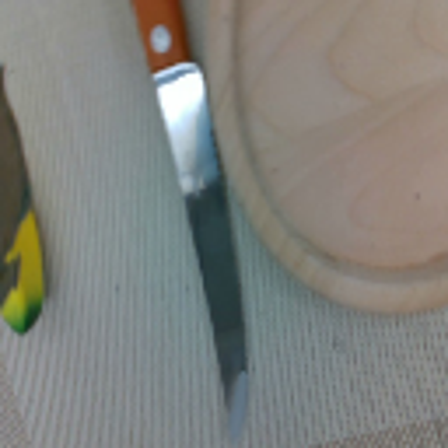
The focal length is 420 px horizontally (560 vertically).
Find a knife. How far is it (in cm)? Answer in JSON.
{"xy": [197, 138], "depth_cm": 16.1}
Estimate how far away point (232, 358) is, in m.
0.19
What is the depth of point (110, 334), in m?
0.19
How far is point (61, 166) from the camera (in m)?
0.17
